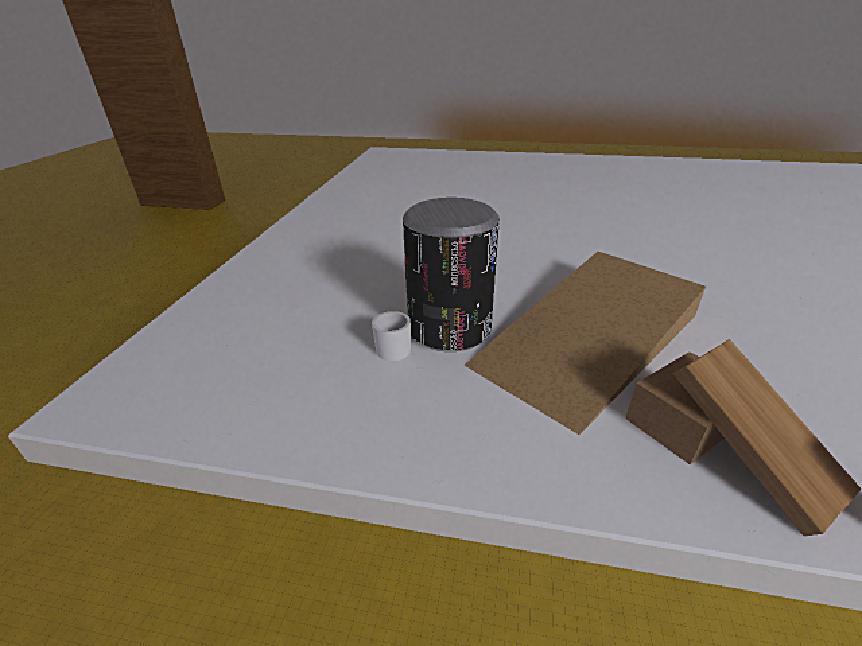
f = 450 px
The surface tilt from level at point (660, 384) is 0 degrees.
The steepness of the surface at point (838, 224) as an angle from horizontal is 0 degrees.
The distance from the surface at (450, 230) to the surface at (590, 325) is 0.152 meters.
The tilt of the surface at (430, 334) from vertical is 0 degrees.
